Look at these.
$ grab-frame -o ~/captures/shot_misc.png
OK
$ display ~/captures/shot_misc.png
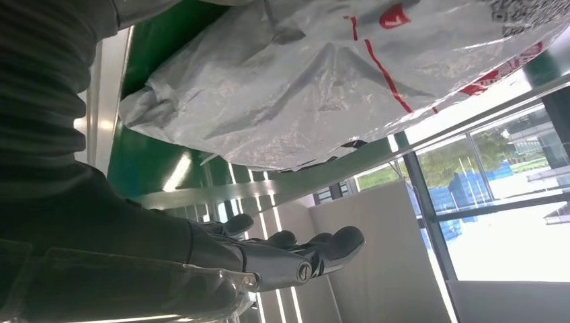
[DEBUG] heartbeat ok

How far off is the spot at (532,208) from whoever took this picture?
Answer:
approx. 2.66 m
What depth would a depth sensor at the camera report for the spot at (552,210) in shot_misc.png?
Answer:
approx. 2.55 m
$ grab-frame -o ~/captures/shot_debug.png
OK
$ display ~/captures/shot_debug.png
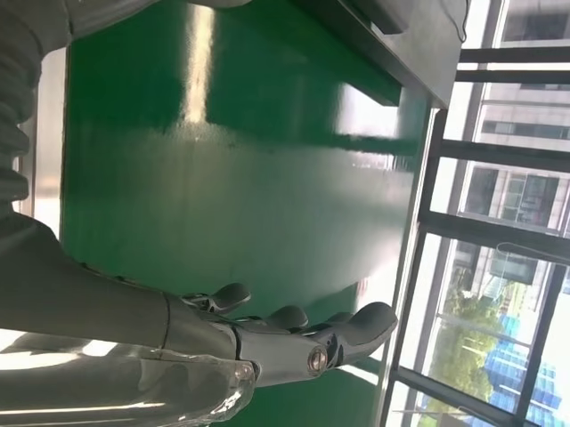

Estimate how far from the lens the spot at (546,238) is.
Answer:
approx. 2.78 m
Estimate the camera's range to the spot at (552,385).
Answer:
approx. 2.87 m
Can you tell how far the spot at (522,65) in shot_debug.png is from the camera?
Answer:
approx. 2.95 m
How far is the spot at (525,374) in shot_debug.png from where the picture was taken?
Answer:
approx. 2.95 m
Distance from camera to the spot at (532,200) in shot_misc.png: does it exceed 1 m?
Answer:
yes
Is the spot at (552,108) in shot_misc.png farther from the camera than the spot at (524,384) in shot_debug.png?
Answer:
no
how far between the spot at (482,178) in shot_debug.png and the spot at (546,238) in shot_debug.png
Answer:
approx. 0.68 m
